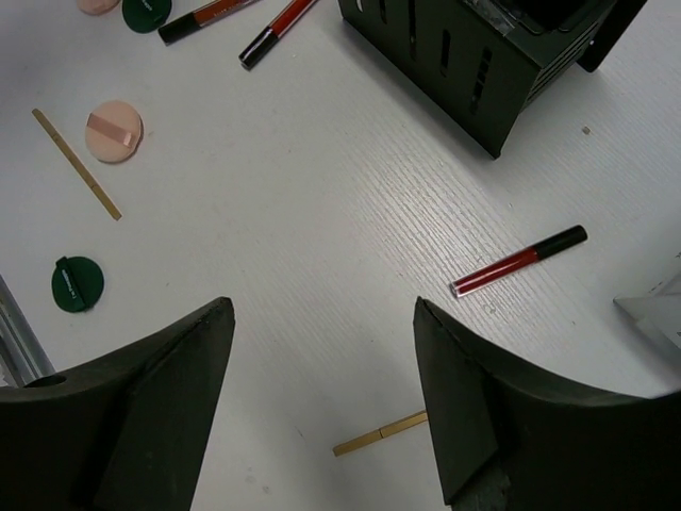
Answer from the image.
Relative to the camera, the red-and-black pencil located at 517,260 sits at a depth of 31.1 cm.
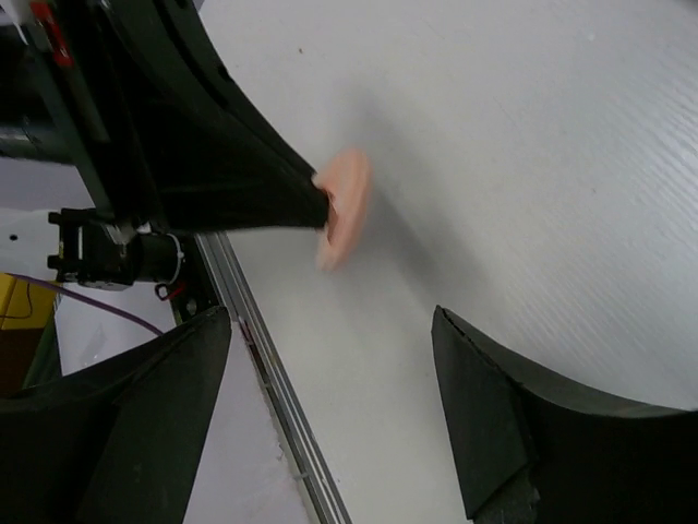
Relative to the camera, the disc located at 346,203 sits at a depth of 17.2 cm.
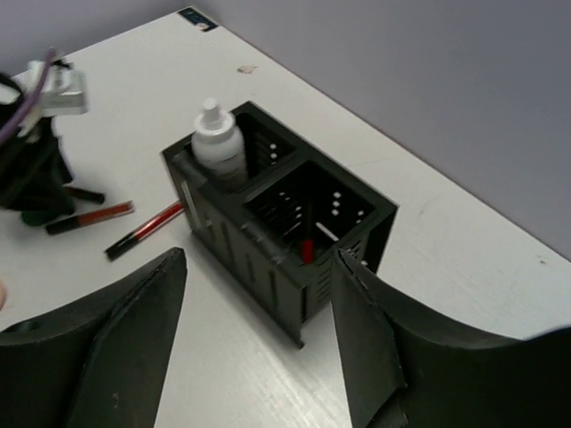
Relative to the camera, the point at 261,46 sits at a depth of 68.2 cm.
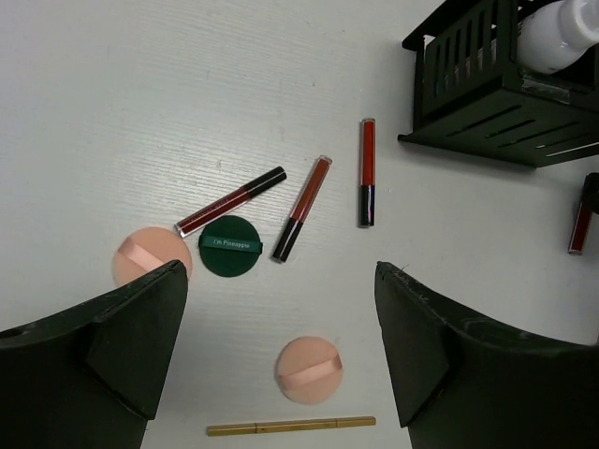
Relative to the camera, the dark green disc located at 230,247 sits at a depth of 30.7 cm.
